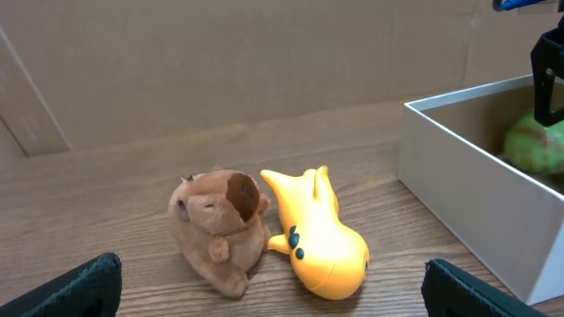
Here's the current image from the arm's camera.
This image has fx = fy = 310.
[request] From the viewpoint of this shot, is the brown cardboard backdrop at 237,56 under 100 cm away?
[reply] yep
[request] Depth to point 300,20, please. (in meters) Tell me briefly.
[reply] Point 300,20 is at a depth of 0.523 m.
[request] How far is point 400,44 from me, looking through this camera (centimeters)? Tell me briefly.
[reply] From the viewpoint of this photo, point 400,44 is 55.5 cm away.
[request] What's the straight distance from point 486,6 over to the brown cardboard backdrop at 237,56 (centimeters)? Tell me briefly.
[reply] The real-world distance between point 486,6 and the brown cardboard backdrop at 237,56 is approximately 44.1 cm.
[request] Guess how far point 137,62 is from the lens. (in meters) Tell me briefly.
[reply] The range from the camera to point 137,62 is 0.542 m.
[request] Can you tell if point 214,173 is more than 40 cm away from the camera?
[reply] nope
